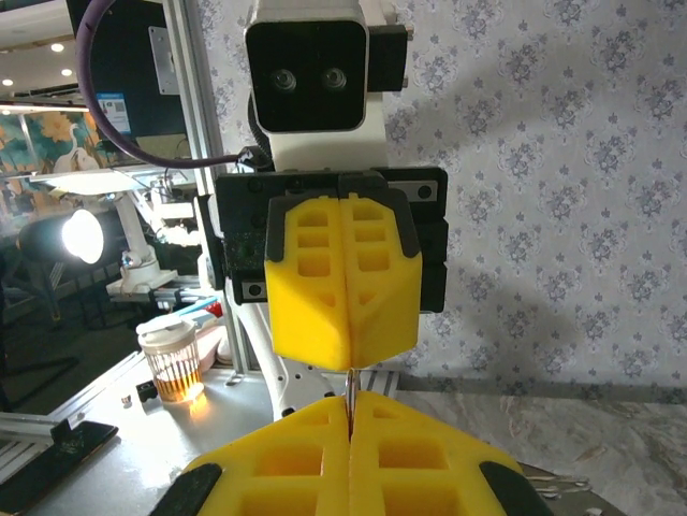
If a lamp at the camera lit two equally pale objects, which would get less light, the white lid or the bright round lamp?

the bright round lamp

Which half of the picture (left or right) would you mask so that the white lid stays visible?

right

To hold on to the white lid for as long as possible while panning, which way should the camera go, right or left?

left

If the gripper traveled in a straight line from the camera to each object, which trip would be shorter, the white lid or the bright round lamp?

the white lid

